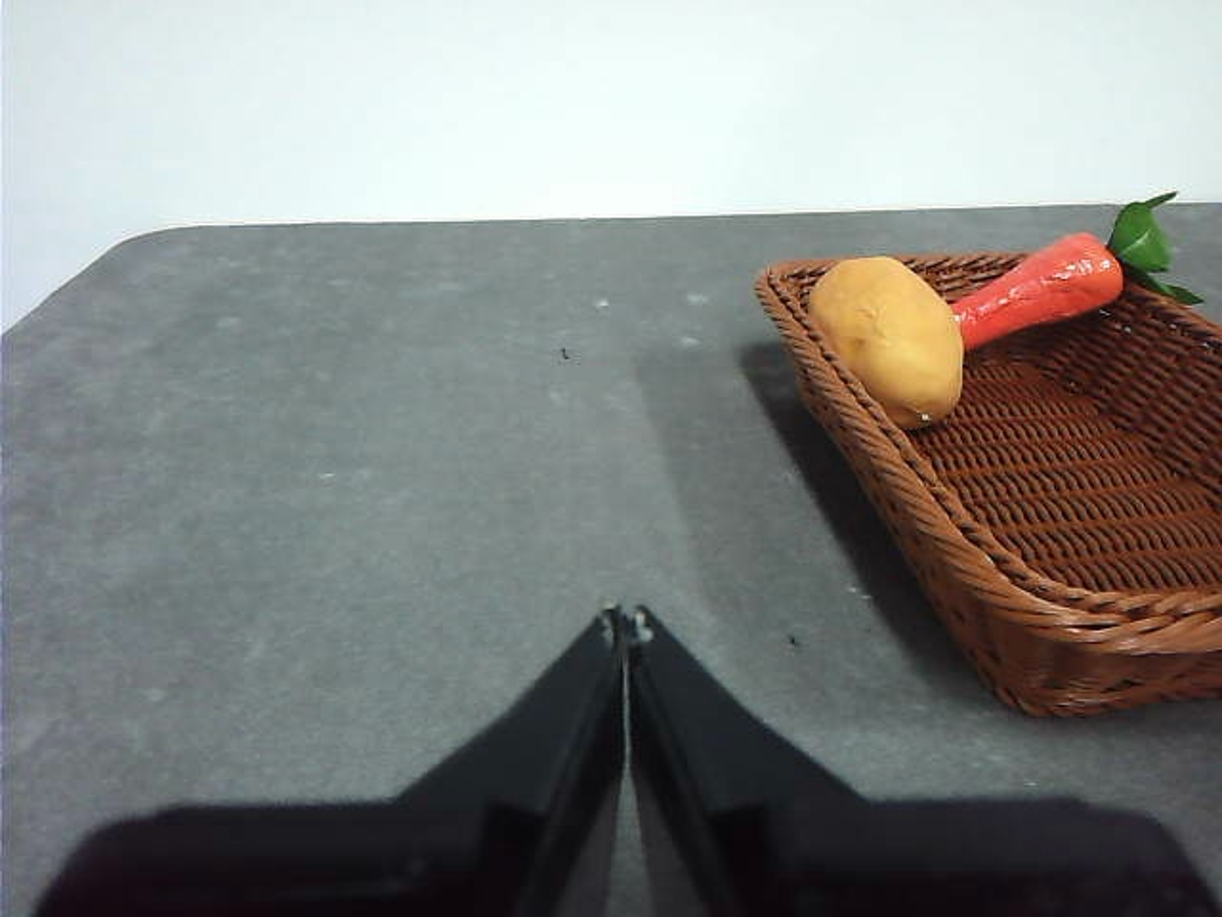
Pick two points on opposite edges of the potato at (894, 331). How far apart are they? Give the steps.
Real span ≈ 8.6 cm
Edge pixels: (838, 264), (954, 404)
Span in the image = √((954 − 838)² + (404 − 264)²) = 182 px
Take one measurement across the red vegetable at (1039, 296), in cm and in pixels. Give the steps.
Real span ≈ 3.4 cm
Edge pixels: (1027, 258), (1048, 321)
Span in the image = √((1048 − 1027)² + (321 − 258)²) = 66 px
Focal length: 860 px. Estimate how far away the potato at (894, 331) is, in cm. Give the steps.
Distance from the camera = focal length × real span / span in the image = 860 × 8.6 / 182 = 40.6 cm
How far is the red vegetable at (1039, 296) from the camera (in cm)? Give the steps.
Distance from the camera = focal length × real span / span in the image = 860 × 3.4 / 66 = 44.3 cm
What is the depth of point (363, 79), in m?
0.66
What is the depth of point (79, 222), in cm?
69.0
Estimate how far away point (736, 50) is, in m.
0.68
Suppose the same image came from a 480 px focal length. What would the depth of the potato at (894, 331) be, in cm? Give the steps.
Distance from the camera = focal length × real span / span in the image = 480 × 8.6 / 182 = 22.7 cm
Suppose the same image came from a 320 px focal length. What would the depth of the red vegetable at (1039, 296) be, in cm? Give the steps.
Distance from the camera = focal length × real span / span in the image = 320 × 3.4 / 66 = 16.5 cm
